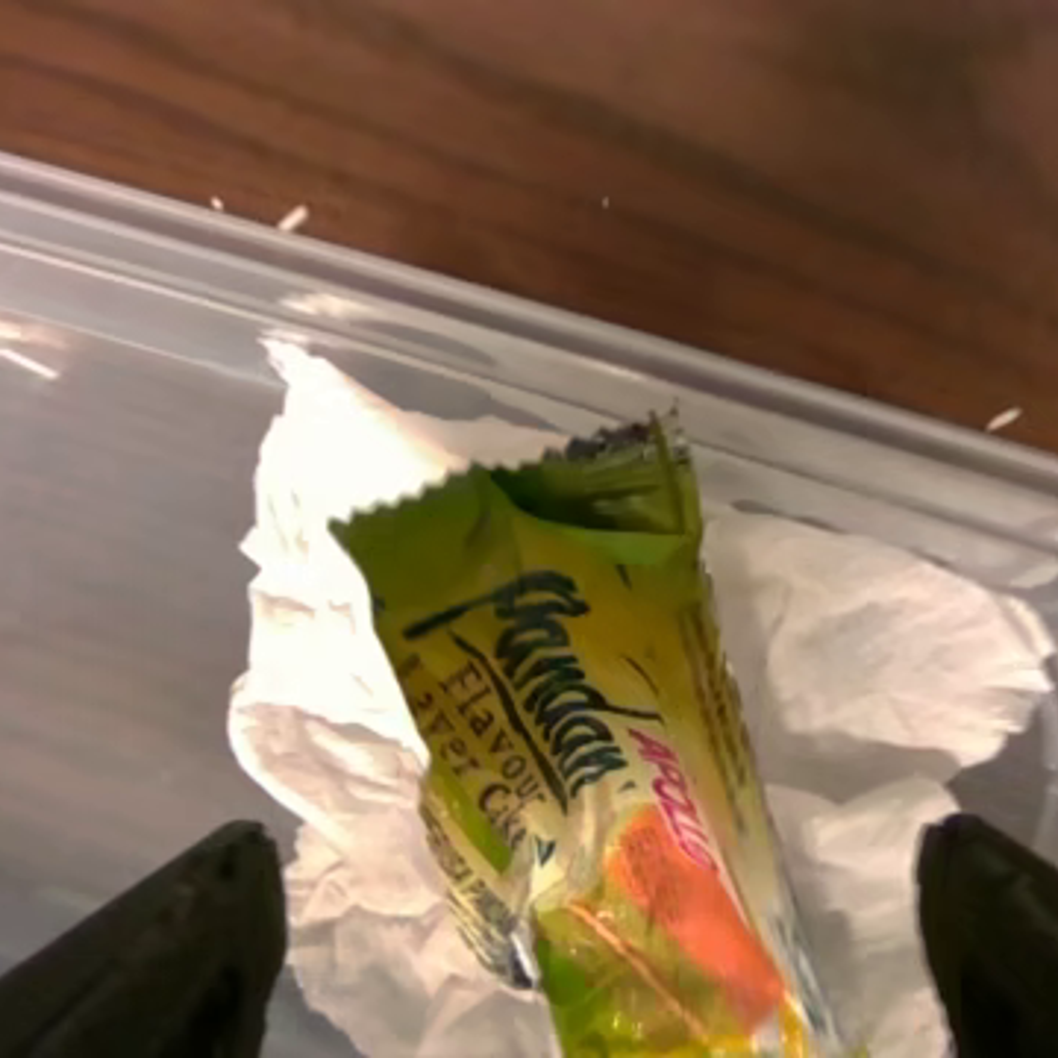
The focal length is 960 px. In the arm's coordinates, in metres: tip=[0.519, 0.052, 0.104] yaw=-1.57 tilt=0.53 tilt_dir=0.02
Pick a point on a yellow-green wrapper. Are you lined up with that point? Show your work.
Yellow-green wrapper: at (595, 806)
Where the gripper would land: (589, 779)
Offset right in the picture ≈ 0.001 m
Offset up in the picture ≈ -0.004 m
Picture right, in the arm's axes = (cos(yaw), sin(yaw)) = (cos(-1.57), sin(-1.57)) = (0.001, -1.000)
Picture up, in the arm's axes = (-sin(yaw), cos(yaw)) = (1.000, 0.001)
Move = offset right · picture right + offset up · picture up = 0.001 · (0.001, -1.000) + (-0.004) · (1.000, 0.001) = (-0.004, -0.001) m
Target = tip + move = (0.519, 0.052) + (-0.004, -0.001) = (0.515, 0.051) m
Length of the move = √((-0.004)² + (-0.001)²) = 0.004 m
Lined up (within 0.02 m)? 0.004 < 0.02, so yes
